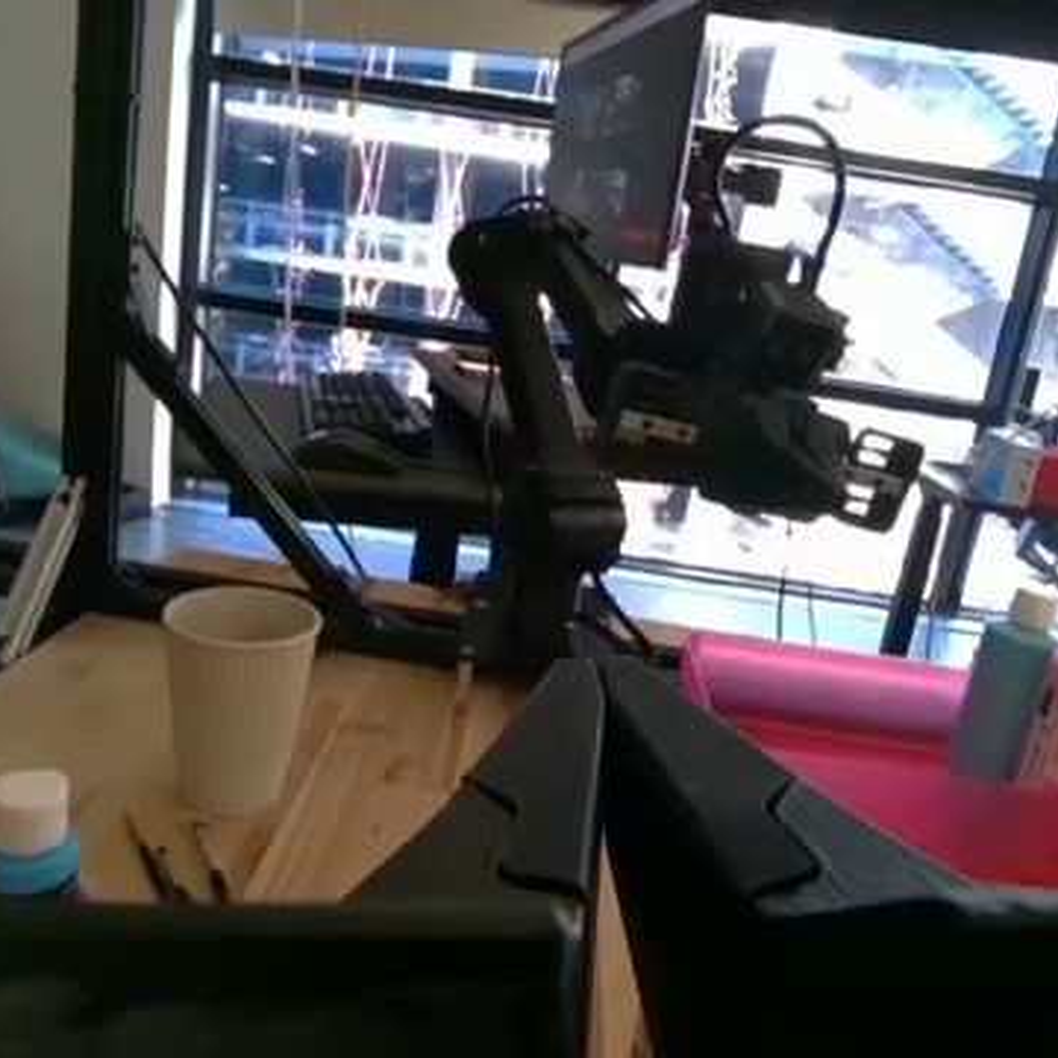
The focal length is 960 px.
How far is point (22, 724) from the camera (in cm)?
57.5
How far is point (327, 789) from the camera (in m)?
0.557
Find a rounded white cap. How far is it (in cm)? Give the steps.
Location: (27, 794)
Edges: (29, 771), (29, 853)
Apparent size = 853 - 771 = 82 px
Actual size ~ 2.9 cm
Depth = focal length * actual size / apparent size = 960 * 2.9 / 82 = 34.0 cm
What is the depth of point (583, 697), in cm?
9.2
